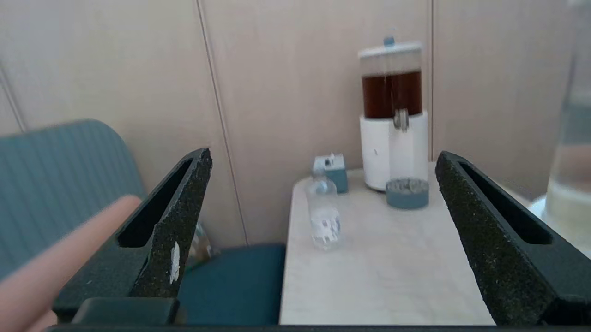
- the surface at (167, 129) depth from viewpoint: 1186 mm.
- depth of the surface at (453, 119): 1139 mm.
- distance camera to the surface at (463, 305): 494 mm.
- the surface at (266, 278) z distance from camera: 1092 mm.
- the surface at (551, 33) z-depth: 1045 mm.
